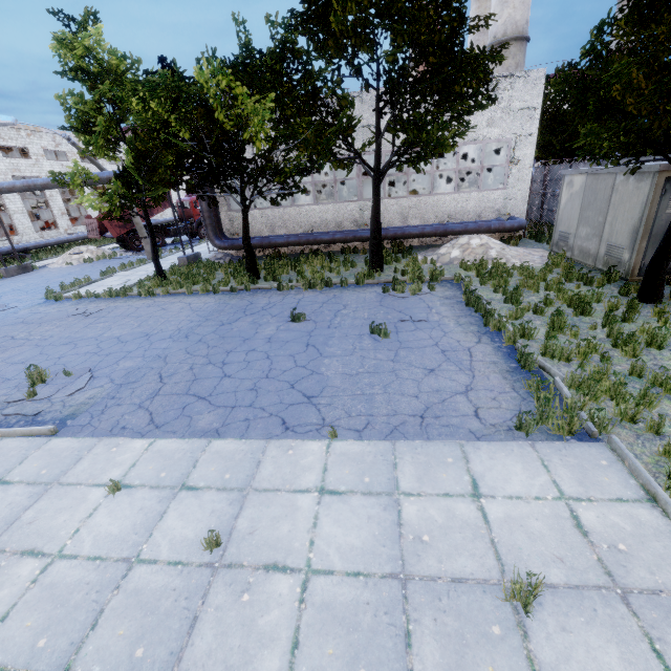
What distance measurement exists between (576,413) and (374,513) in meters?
3.43

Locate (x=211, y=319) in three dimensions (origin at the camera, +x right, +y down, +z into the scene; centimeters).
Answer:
(-409, -54, 1105)

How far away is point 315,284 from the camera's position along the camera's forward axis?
1324cm

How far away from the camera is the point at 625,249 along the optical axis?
1108cm

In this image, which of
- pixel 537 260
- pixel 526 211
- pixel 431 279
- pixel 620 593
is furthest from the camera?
pixel 526 211

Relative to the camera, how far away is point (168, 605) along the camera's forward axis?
336 cm

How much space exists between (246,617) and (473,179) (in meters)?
31.7

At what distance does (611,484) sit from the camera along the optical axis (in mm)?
4195

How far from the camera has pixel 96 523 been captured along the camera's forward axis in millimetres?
4285

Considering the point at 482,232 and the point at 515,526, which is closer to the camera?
the point at 515,526

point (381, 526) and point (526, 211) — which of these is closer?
point (381, 526)

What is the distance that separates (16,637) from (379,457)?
4214mm

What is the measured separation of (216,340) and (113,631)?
22.6ft

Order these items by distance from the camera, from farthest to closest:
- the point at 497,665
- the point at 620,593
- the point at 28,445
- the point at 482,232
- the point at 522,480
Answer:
the point at 482,232 > the point at 28,445 > the point at 522,480 > the point at 620,593 > the point at 497,665

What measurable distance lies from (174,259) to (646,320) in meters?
23.9

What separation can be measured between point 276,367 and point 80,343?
22.1 feet

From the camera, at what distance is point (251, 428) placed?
5.77 metres

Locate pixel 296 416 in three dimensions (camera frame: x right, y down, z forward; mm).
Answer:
(-699, 1445, 5965)

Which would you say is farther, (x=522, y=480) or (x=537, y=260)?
(x=537, y=260)

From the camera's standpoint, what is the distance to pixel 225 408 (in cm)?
637

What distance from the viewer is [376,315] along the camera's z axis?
10180 millimetres

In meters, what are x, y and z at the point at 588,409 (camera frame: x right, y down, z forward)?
(3.95, 1.15, 5.24)

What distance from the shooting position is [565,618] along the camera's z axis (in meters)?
3.00
